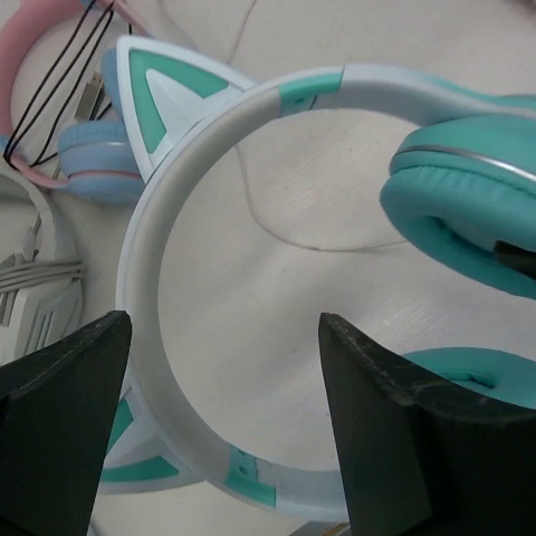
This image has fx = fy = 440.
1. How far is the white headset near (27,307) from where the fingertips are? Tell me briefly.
Measured from the fingertips, the white headset near (27,307) is 0.237 meters away.
